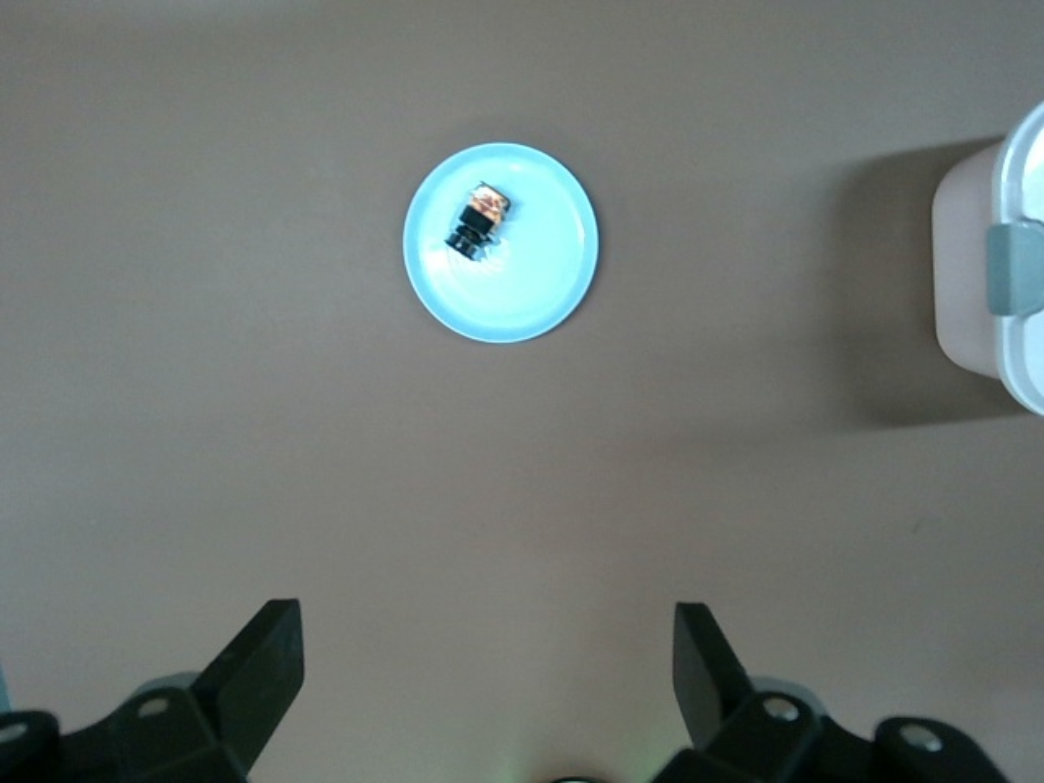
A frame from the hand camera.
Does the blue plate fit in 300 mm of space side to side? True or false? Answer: true
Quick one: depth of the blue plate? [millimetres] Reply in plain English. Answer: From the lens, the blue plate is about 620 mm away.
